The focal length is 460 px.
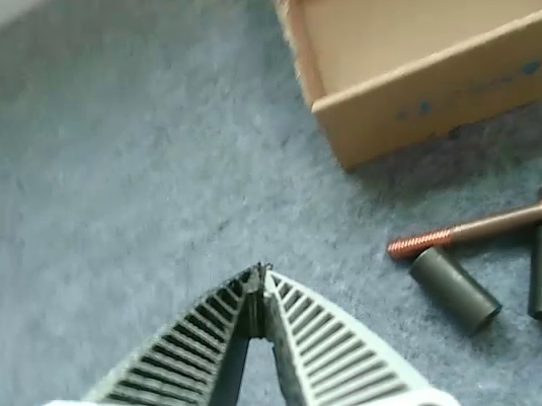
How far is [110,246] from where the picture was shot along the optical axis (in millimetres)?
279

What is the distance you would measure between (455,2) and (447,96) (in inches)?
3.55

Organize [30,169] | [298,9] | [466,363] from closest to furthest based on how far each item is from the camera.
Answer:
[466,363] → [298,9] → [30,169]

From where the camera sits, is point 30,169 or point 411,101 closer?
point 411,101

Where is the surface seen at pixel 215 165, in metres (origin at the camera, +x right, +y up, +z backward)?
(-0.033, 0.022, -0.272)

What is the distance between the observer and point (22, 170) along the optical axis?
0.35 m

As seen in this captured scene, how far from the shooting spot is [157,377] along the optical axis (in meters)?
0.09

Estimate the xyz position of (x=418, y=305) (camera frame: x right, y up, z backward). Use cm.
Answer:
(6.3, -4.3, -19.2)

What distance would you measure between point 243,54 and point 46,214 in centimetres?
17.1

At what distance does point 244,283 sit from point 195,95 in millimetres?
210

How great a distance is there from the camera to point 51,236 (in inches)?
12.01

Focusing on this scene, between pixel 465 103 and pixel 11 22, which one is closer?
pixel 465 103

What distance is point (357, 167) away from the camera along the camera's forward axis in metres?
0.23

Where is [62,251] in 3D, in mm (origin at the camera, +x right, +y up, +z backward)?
(-131, -31, -295)

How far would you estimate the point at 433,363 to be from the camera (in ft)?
0.59

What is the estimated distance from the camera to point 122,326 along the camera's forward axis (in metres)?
0.25

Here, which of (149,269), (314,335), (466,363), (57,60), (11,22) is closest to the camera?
(314,335)

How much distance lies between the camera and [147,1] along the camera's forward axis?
0.38 m

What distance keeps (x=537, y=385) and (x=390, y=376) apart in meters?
0.11

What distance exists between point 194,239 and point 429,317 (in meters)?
0.13

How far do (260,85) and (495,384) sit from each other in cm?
20.4

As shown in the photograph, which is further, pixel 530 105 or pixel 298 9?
pixel 298 9

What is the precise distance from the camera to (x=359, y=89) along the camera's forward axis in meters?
0.18
